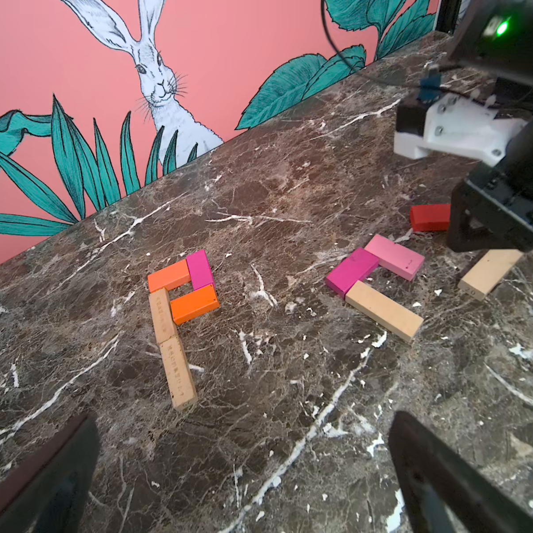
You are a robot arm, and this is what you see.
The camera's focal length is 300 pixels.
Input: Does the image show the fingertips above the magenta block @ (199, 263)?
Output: no
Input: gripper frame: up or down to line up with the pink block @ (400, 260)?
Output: down
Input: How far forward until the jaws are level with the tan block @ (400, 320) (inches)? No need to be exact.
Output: 7 inches
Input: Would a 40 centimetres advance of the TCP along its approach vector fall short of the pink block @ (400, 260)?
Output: no
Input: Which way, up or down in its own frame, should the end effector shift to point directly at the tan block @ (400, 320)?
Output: down
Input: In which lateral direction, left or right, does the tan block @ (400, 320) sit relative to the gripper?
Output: right
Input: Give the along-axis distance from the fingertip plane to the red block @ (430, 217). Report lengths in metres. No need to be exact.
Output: 0.29 metres
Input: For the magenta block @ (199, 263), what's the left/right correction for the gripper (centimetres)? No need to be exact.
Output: left 6 centimetres
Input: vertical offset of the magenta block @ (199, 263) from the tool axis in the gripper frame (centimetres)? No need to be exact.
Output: down 11 centimetres
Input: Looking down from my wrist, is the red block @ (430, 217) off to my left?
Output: no
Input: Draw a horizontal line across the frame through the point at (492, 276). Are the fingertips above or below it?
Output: below
